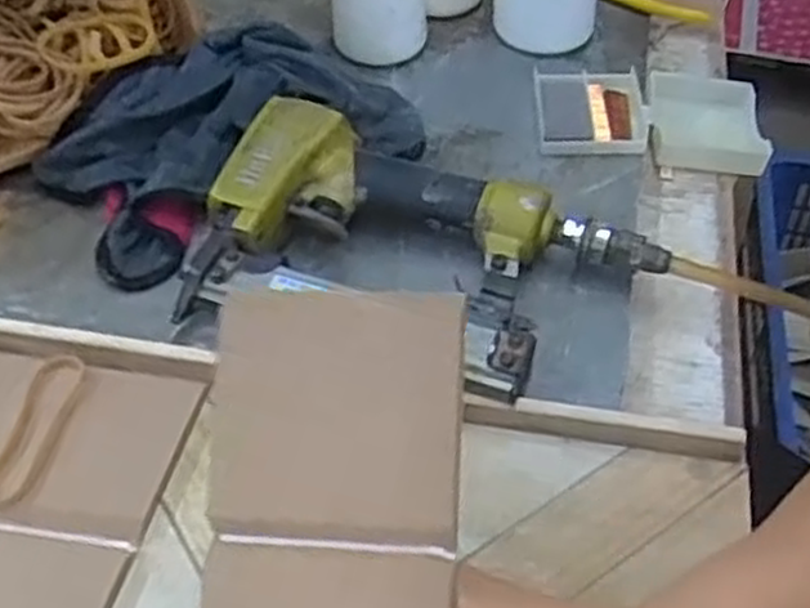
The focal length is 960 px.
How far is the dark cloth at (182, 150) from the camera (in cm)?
55.5
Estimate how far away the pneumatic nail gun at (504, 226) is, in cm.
48.9
